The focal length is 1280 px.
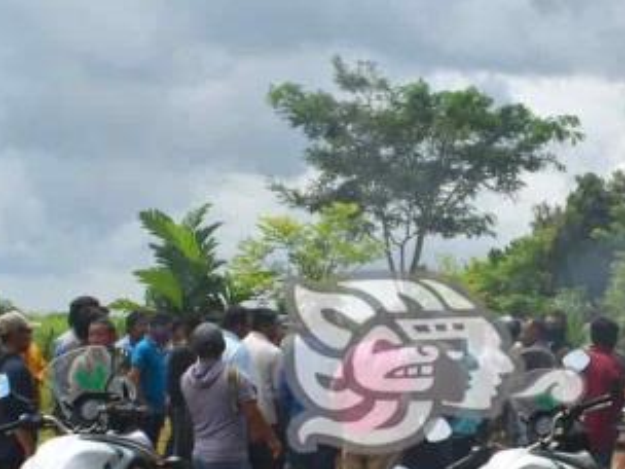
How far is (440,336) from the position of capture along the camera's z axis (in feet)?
42.5

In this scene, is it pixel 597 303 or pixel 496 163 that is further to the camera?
pixel 496 163

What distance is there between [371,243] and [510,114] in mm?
6524

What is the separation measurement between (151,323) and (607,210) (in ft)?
105

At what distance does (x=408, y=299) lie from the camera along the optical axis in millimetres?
13635

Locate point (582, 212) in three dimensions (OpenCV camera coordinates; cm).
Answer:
(896, -74, 4206)

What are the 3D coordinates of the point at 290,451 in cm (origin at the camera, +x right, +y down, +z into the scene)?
(-18, 182, 1067)

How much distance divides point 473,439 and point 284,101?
98.2ft

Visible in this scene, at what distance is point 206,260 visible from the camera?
18.5m

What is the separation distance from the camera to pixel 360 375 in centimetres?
1091

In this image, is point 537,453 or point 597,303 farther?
point 597,303

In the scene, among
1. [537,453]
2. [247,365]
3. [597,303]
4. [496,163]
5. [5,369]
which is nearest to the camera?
[537,453]

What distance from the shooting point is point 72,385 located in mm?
7450

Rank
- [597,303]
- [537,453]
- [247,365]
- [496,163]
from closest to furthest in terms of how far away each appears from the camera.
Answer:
[537,453] → [247,365] → [597,303] → [496,163]

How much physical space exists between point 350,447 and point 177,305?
870cm

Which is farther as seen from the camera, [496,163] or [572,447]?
[496,163]

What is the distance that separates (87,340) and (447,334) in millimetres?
4378

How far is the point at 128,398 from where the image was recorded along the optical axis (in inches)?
283

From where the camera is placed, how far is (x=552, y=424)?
6649 mm

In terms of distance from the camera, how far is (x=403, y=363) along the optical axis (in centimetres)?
1123

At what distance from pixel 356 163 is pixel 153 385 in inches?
1121

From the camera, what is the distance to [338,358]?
12.0 metres

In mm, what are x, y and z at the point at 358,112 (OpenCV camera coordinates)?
(1414, -3643, 38897)
